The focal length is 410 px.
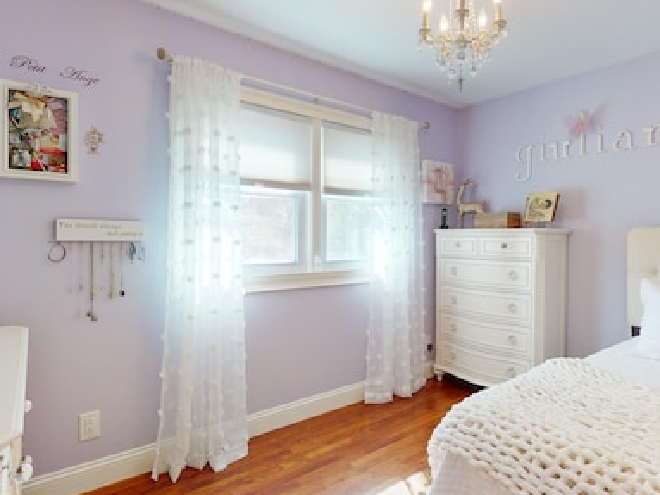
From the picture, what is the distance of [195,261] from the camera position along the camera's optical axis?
2216mm

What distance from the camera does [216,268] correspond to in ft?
7.41

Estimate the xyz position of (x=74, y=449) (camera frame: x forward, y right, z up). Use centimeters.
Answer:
(206, -116, -93)

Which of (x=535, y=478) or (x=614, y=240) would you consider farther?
(x=614, y=240)

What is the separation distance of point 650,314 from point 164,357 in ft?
8.21

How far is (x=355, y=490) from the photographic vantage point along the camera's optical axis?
1.97 m

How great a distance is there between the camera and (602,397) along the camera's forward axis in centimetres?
132

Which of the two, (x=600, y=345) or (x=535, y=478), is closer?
(x=535, y=478)

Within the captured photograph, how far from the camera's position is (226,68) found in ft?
7.64

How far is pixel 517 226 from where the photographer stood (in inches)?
117

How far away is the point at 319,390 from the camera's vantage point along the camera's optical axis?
9.27ft

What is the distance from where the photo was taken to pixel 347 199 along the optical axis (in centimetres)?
296

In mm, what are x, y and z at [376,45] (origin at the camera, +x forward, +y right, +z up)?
(2490, 302, 1251)

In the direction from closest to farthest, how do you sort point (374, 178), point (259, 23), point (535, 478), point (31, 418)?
1. point (535, 478)
2. point (31, 418)
3. point (259, 23)
4. point (374, 178)

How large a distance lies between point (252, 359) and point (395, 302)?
108 cm

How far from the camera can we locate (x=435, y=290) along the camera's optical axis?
3.39m

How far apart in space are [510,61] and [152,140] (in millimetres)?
2237

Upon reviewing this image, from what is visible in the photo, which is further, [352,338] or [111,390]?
[352,338]

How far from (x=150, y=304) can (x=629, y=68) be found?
3200 mm

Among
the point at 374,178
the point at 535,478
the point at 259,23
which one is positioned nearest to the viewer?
the point at 535,478

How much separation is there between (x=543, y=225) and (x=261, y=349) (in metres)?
2.18

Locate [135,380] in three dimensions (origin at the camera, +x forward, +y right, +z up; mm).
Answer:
(2197, -954, -662)

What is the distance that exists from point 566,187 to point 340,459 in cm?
234
